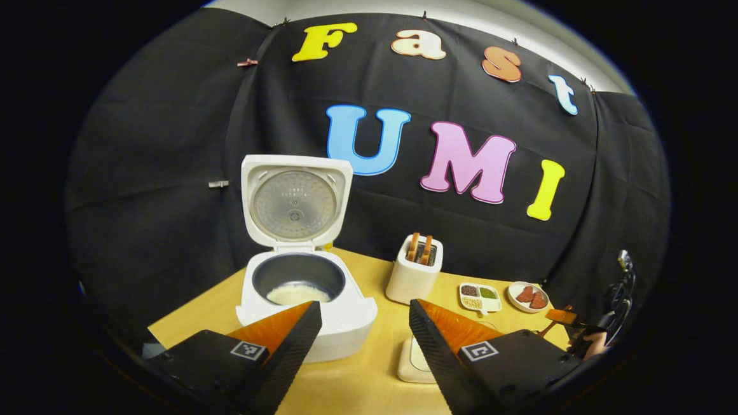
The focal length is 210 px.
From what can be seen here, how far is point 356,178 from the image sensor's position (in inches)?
29.86

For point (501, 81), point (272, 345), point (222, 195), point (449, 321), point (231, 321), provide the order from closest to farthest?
point (272, 345) < point (449, 321) < point (231, 321) < point (501, 81) < point (222, 195)

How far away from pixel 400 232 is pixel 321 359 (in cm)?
58.4

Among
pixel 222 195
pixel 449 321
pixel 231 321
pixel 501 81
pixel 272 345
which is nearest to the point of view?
pixel 272 345

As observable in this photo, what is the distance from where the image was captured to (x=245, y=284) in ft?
1.064

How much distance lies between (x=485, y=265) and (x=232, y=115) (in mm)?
1371

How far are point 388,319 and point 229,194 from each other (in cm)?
88.5

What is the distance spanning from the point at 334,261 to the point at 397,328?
258 mm

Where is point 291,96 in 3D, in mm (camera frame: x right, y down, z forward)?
(-337, -555, 726)

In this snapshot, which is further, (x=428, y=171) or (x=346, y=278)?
(x=428, y=171)

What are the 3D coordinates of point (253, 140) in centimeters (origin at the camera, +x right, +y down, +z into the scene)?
(-52.5, -35.5, 78.1)

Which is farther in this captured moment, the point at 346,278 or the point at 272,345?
the point at 346,278

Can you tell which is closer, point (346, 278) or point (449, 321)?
point (449, 321)

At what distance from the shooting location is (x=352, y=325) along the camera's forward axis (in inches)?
9.73

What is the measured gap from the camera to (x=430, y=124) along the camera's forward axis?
66.5 centimetres

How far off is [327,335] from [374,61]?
964 mm

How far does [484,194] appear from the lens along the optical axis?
68.0 centimetres

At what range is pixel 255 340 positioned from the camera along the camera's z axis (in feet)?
0.250

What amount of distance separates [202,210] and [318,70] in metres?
0.857

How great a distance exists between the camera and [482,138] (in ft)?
2.069

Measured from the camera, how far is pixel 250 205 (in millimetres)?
389

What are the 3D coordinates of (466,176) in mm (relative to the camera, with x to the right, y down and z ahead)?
(360, -132, 681)

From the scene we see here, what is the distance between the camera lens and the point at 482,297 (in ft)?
1.770
